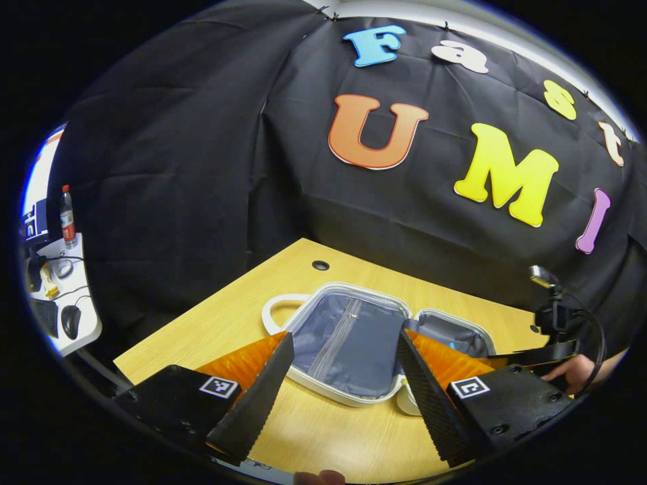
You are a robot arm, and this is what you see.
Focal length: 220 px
distance the point at (272,296) and the point at (439,246)
I need it in m. Reply in plain English. Answer: Straight line: 0.533 metres.
Which is closer: the point at (272,296), the point at (411,155)? Reply in plain English. Answer: I'd say the point at (272,296).
Find the depth of the point at (259,390). I need it in m. Reply in plain English. Answer: 0.075 metres.
Length of the straight line joining the point at (411,155) and the point at (439,176)? I need it in m. Reply in plain English. Answer: Roughly 0.115 metres in a straight line.
Looking at this photo, what's the depth of the point at (489,239)? I need it in m. Reply in plain English. Answer: 0.548 metres or so.
How far does the camera sit from the point at (201,256)? I need it in m. Reply in plain English. Answer: Looks like 0.757 metres.
Estimate how far from the lens the point at (439,176) is. I need it in m. Reply in plain English. Answer: Somewhere near 0.563 metres.
distance from camera to the point at (439,246)? I need it in m. Reply in plain English. Answer: The depth is 0.631 metres.
